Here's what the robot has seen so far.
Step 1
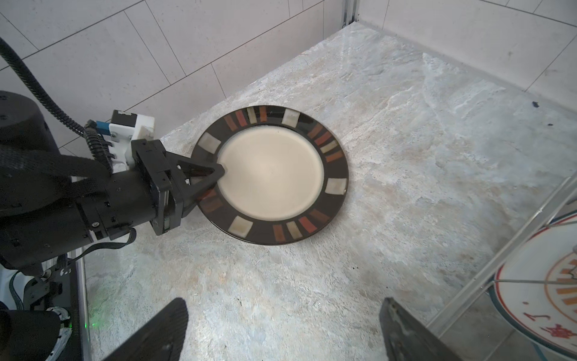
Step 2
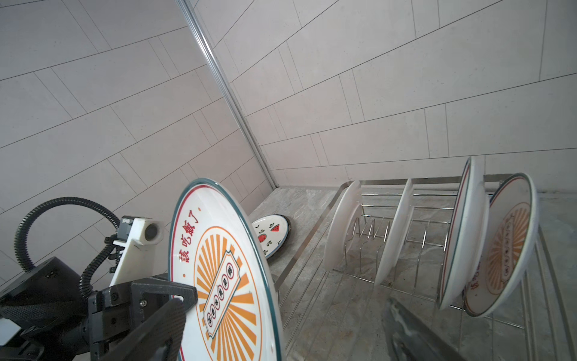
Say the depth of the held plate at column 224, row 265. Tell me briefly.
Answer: I'd estimate 17.2 centimeters.
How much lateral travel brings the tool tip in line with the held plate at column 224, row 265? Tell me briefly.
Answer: Should be 4.3 centimeters to the left.
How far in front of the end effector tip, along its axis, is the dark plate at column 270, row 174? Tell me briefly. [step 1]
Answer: 22.4 centimeters or so.
